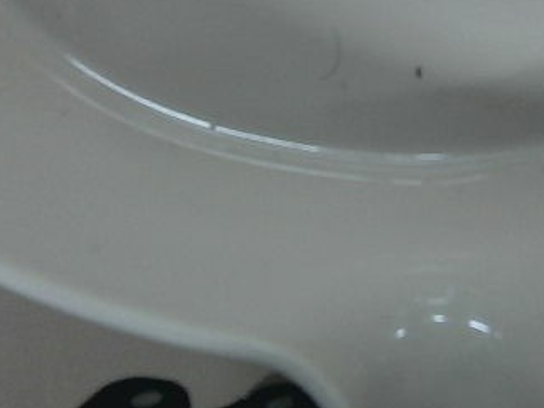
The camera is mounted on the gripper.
Operator: From this vantage point, how far off is the point at x=110, y=252, in inches?
Robot: 5.7
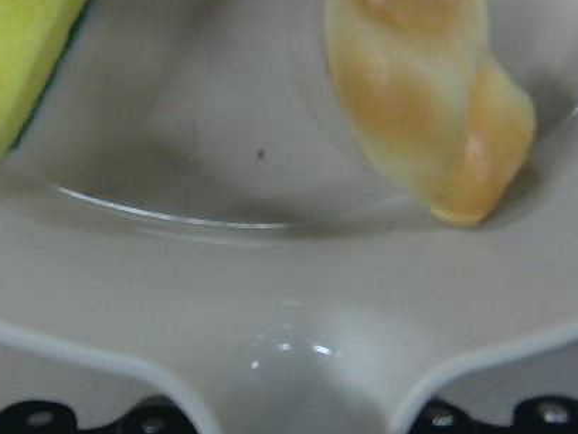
Operator: From this vantage point, how far off is the point at x=235, y=115, in inches?
Robot: 6.4
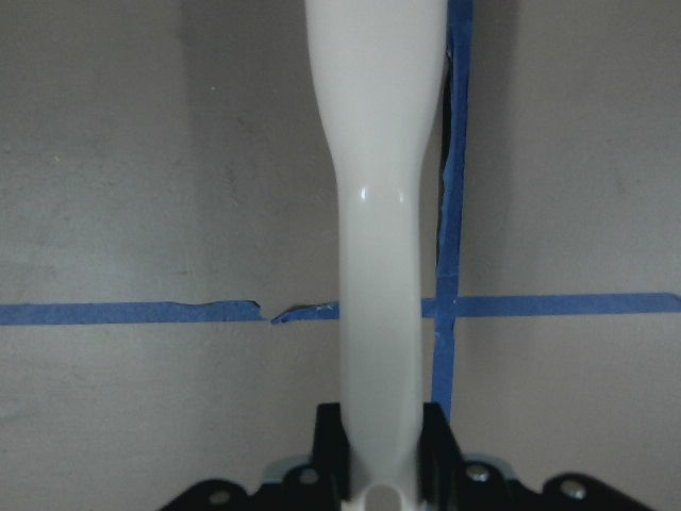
Operator: From this vantage point, how far off is the point at x=126, y=338, in inches?
Robot: 8.8
